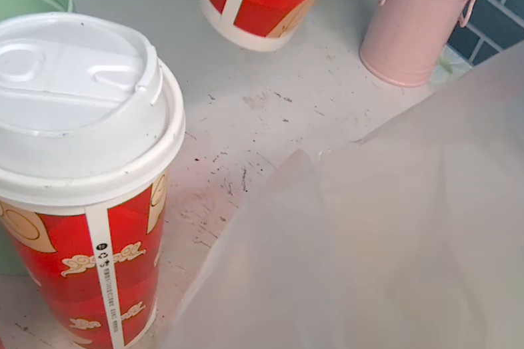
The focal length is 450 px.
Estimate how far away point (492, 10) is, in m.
0.605
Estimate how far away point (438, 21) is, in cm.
47.4
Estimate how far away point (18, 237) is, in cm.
18.6
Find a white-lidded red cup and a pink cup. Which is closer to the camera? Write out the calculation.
White-lidded red cup: at (59, 118), depth ≈ 15.0 cm
Pink cup: at (423, 4), depth ≈ 46.0 cm
Compare the depths: 15.0 < 46.0
Closer: white-lidded red cup
